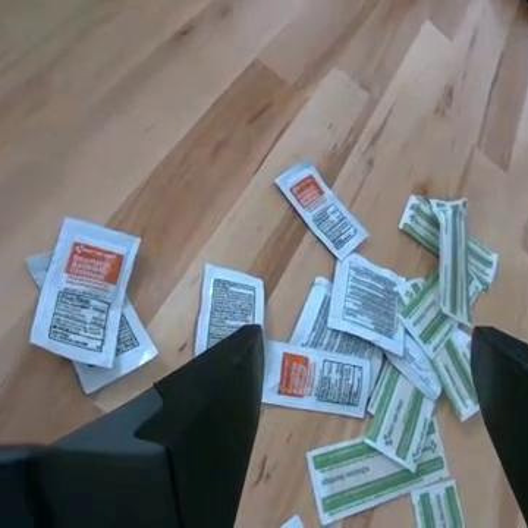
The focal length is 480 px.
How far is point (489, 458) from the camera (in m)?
0.295
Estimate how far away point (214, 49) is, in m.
0.297
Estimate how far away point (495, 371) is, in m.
0.091
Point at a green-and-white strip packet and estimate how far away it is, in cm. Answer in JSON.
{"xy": [358, 478], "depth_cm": 24.5}
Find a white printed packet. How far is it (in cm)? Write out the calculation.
Pixel: (78, 316)
Opposite edges: (68, 359), (101, 226)
Span in the image = √((101 − 68)² + (359 − 226)²) = 137 px
Actual span ≈ 6.1 cm
Distance from the camera = focal length × actual span ÷ span in the image = 480 × 6.1 ÷ 137 = 21.4 cm
